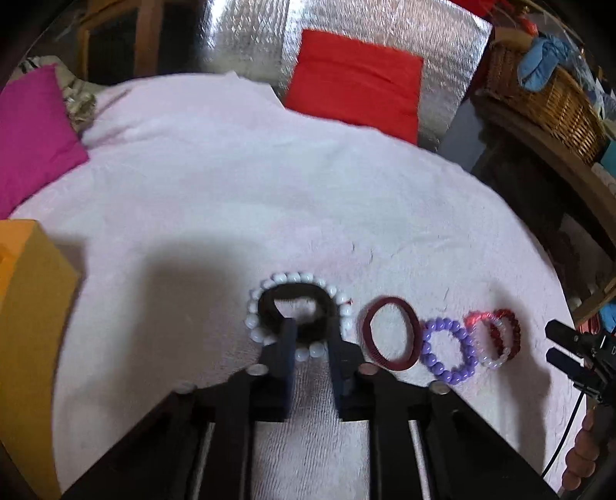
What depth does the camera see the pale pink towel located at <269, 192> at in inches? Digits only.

8.9

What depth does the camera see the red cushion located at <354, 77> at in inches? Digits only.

19.7

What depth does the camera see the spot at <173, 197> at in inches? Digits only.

7.9

